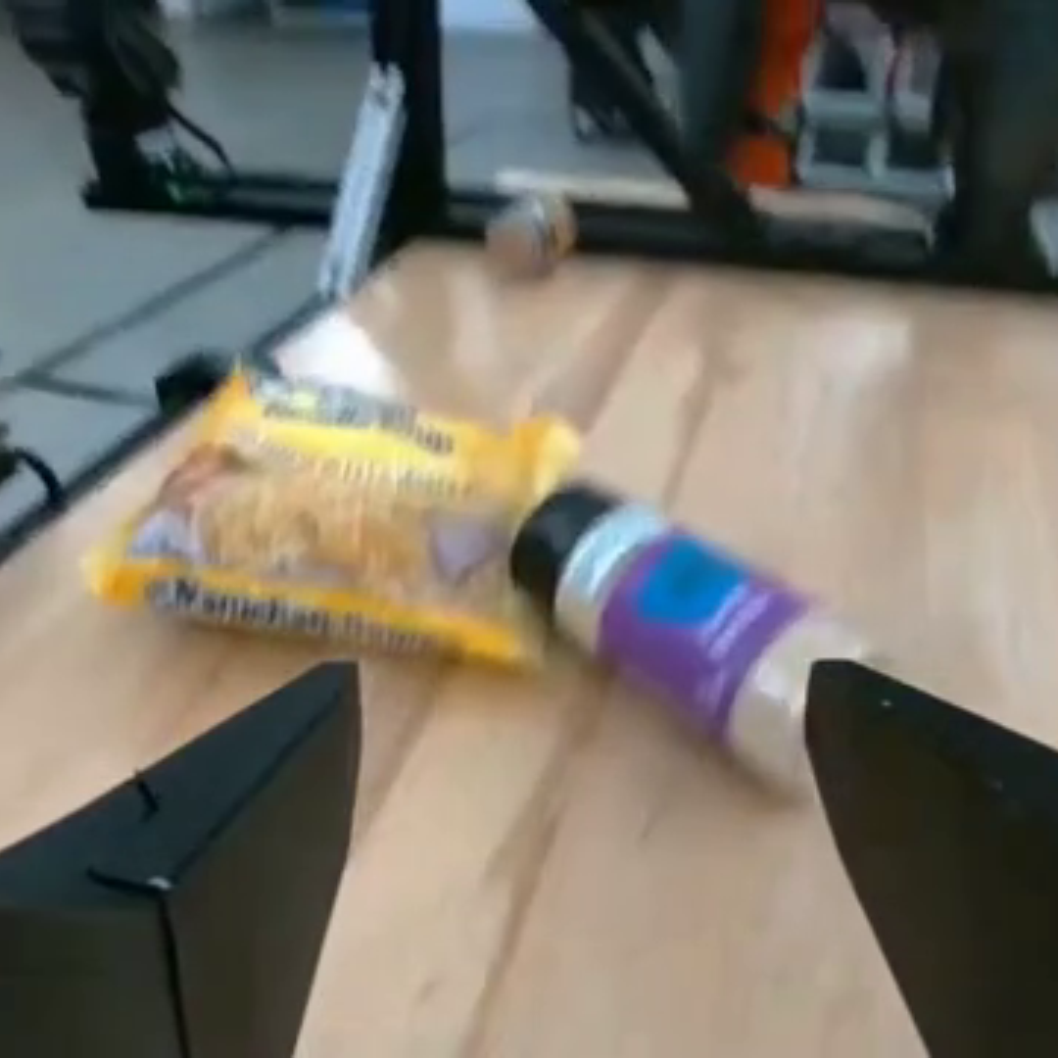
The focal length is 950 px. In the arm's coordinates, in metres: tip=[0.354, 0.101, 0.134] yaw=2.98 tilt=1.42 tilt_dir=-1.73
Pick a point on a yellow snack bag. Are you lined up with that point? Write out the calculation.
Yellow snack bag: pixel (333, 512)
Where the gripper would land if it went straight down: below the picture
Offset right in the picture ≈ -0.062 m
Offset up in the picture ≈ 0.180 m
Picture right, in the arm's axes = (cos(yaw), sin(yaw)) = (cos(2.98), sin(2.98)) = (-0.987, 0.161)
Picture up, in the arm's axes = (-sin(yaw), cos(yaw)) = (-0.161, -0.987)
Move = offset right × picture right + offset up × picture up = -0.062 × (-0.987, 0.161) + 0.180 × (-0.161, -0.987) = (0.032, -0.188) m
New position = tip + move = (0.354, 0.101) + (0.032, -0.188) = (0.386, -0.087) m
Length of the move = √(0.032² + (-0.188)²) = 0.191 m
Lined up (within 0.02 m)? 0.191 ≥ 0.02, so no
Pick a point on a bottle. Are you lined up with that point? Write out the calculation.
Bottle: pixel (689, 624)
Where the gripper would land if it went straight down: below the picture
Offset right in the picture ≈ 0.042 m
Offset up in the picture ≈ 0.126 m
Picture right, in the arm's axes = (cos(yaw), sin(yaw)) = (cos(2.98), sin(2.98)) = (-0.987, 0.161)
Picture up, in the arm's axes = (-sin(yaw), cos(yaw)) = (-0.161, -0.987)
Move = offset right × picture right + offset up × picture up = 0.042 × (-0.987, 0.161) + 0.126 × (-0.161, -0.987) = (-0.062, -0.118) m
New position = tip + move = (0.354, 0.101) + (-0.062, -0.118) = (0.292, -0.017) m
Length of the move = √((-0.062)² + (-0.118)²) = 0.133 m
Lined up (within 0.02 m)? 0.133 ≥ 0.02, so no
